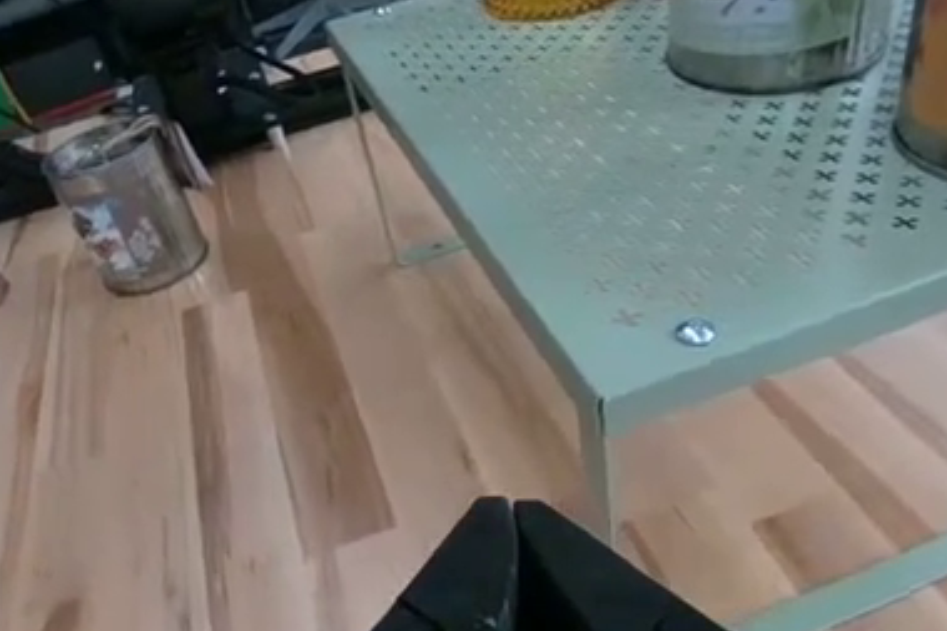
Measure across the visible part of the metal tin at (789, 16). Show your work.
Real size: about 7.0 cm
Endpoints: (671, 16), (888, 16)
Size in the image = 888 - 671 = 217 px
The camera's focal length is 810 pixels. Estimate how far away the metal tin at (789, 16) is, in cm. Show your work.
Distance = focal length * real size / size in the image = 810 * 7.0 / 217 = 26.1 cm
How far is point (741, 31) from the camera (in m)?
0.27
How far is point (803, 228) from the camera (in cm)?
21.4
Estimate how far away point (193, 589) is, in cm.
35.3
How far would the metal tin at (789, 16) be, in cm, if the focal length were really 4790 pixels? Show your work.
Distance = focal length * real size / size in the image = 4790 * 7.0 / 217 = 154.5 cm
